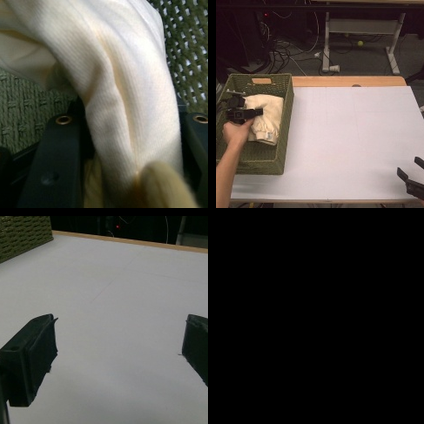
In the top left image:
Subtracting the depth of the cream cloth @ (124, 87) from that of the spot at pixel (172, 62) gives 13 centimetres.
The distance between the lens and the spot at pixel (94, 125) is 7 centimetres.
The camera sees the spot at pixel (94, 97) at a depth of 7 centimetres.
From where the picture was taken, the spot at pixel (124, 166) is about 7 centimetres away.
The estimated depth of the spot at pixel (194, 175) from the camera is 7 centimetres.
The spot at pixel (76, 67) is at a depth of 7 centimetres.
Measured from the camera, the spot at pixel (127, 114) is 7 centimetres away.
